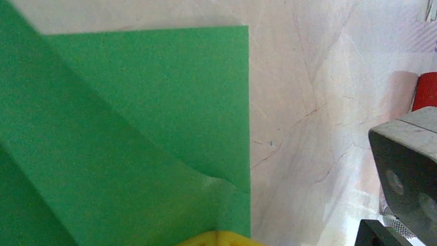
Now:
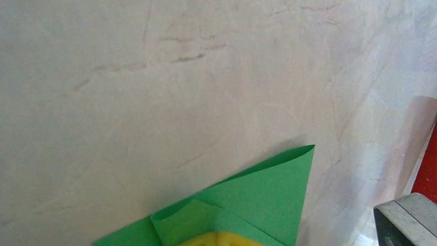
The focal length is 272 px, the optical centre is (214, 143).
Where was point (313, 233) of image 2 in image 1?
[294, 200]
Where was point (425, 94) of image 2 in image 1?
[402, 60]
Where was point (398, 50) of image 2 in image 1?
out of view
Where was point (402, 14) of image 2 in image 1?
out of view
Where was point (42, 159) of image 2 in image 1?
out of view
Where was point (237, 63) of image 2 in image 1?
out of view
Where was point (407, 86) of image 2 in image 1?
[383, 42]
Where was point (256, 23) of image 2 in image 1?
out of view
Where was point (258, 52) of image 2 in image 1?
out of view
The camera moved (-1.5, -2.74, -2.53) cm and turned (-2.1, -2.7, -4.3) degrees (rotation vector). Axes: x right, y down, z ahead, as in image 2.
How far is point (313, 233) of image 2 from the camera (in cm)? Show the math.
Same point in image 1: (294, 200)
Lens distortion: small
Corrected for the turn = (294, 200) rotated by (2.1, 2.7, 4.3) degrees = (303, 197)
Parallax in y = 197 − 233 = -36 px
Pixels from centre = 197 − 143 = 54 px
Depth = (focal length × move down − pixels from centre × move ahead) ÷ parallax = (272 × (-2.74) − 54 × (-2.53)) ÷ (-36) = (-745.28 − (-136.62)) ÷ (-36) = -608.66 ÷ (-36) = 16.9 cm
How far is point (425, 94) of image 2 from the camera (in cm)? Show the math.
Same point in image 1: (402, 60)
Lens distortion: small
Corrected for the turn = (402, 60) rotated by (2.1, 2.7, 4.3) degrees = (430, 61)
Parallax in y = 61 − 94 = -33 px
Pixels from centre = 61 − 143 = -82 px
Depth = (focal length × move down − pixels from centre × move ahead) ÷ parallax = (272 × (-2.74) − (-82) × (-2.53)) ÷ (-33) = (-745.28 − 207.46) ÷ (-33) = -952.74 ÷ (-33) = 28.9 cm
